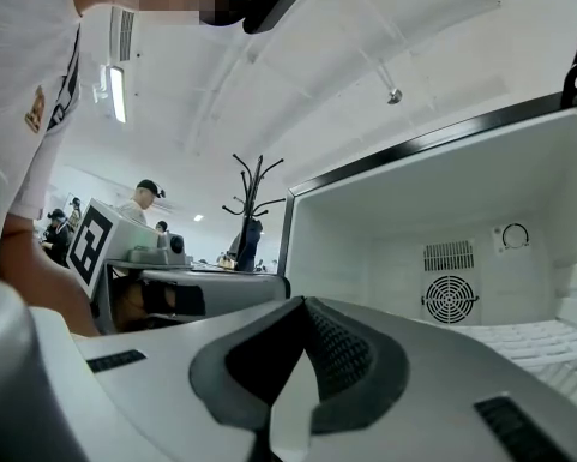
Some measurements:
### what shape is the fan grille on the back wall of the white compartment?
It's round.

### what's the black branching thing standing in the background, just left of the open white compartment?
It's a coat rack.

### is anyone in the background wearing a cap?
Yes, a person on the left is wearing a dark cap.

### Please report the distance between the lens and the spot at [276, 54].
200.2 centimeters.

